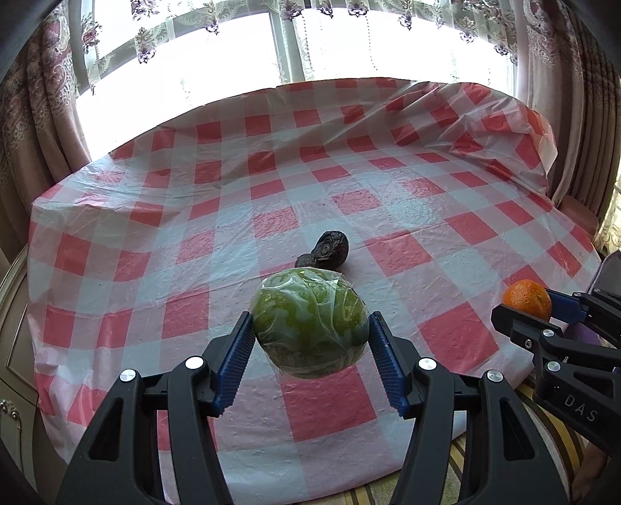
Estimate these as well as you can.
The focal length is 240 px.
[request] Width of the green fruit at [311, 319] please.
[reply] 0.05 metres
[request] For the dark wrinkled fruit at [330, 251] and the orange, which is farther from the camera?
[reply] the dark wrinkled fruit
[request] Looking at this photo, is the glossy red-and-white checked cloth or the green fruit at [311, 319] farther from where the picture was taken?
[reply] the glossy red-and-white checked cloth
